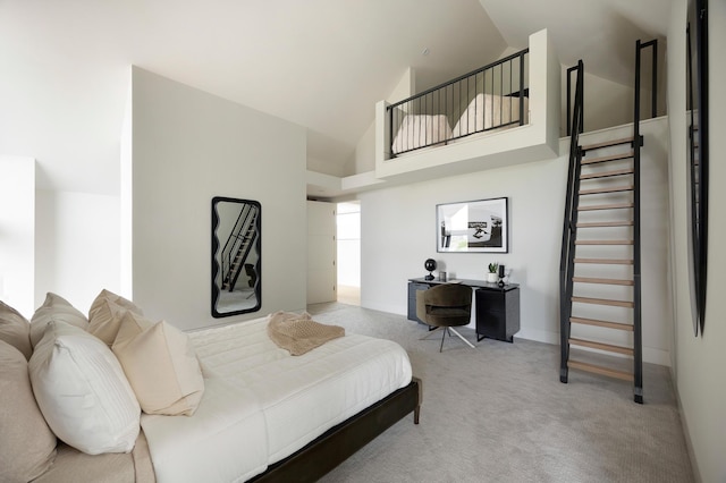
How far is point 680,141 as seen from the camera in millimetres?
2221

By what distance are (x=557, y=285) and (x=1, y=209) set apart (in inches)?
266

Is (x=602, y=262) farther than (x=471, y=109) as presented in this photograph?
No

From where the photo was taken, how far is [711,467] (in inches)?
51.8

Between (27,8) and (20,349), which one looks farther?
(27,8)

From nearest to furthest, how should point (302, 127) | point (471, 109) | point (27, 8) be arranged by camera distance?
point (27, 8), point (471, 109), point (302, 127)

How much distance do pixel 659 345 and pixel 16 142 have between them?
293 inches

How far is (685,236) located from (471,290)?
2.00m

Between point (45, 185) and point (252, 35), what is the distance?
3905mm

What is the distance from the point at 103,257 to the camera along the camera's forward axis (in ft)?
17.6

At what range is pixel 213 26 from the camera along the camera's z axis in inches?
133

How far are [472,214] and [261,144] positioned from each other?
314 centimetres

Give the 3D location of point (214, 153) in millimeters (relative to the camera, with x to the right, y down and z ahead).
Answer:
(-1841, -1093, 3975)

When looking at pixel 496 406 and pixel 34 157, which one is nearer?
pixel 496 406

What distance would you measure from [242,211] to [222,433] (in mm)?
3374

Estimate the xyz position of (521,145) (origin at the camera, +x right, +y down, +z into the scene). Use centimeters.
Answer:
(166, -101, 335)

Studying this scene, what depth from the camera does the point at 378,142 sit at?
15.3 feet

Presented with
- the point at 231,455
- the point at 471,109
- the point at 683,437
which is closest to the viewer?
the point at 231,455

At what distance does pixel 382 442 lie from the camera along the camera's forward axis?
199 cm

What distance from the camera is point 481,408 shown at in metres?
2.39

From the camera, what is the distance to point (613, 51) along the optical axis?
3797mm

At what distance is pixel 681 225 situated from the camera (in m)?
2.15

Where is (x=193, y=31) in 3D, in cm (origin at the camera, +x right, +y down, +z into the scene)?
(-177, -219, 333)
